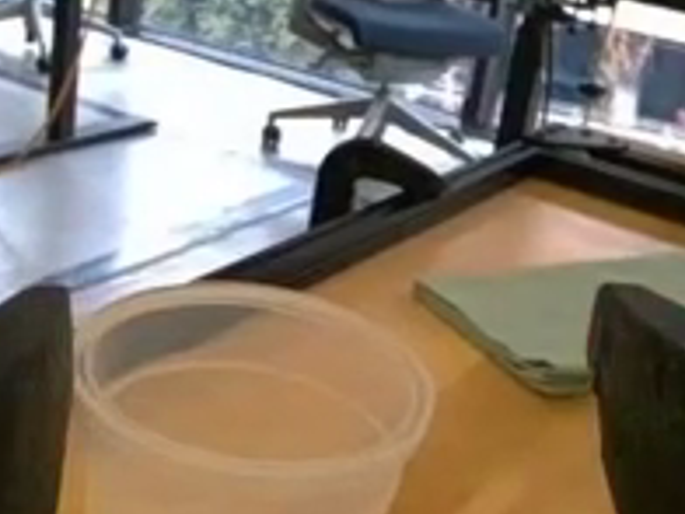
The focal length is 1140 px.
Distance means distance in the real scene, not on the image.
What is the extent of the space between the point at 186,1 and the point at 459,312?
336.2 centimetres

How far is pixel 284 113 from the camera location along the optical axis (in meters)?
3.400

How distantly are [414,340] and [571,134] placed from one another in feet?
1.243

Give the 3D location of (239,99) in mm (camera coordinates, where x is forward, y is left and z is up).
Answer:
(3615, 339, 509)

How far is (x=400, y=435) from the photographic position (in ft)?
1.051

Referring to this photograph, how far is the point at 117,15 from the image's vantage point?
388.8 centimetres

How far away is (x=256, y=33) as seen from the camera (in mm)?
3707

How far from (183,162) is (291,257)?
2603 millimetres

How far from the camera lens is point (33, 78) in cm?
364.8

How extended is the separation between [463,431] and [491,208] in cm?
29.8

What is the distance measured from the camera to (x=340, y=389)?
1.229ft

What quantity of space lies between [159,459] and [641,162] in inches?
25.13

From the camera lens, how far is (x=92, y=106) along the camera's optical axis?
3444 millimetres

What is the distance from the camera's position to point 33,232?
2.604 metres

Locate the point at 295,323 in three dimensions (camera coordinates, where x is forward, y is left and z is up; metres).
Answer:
(0.382, 0.017, -0.022)

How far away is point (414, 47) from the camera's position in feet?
9.834

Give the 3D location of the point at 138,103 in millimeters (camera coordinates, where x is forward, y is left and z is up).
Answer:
(3518, 652, 487)
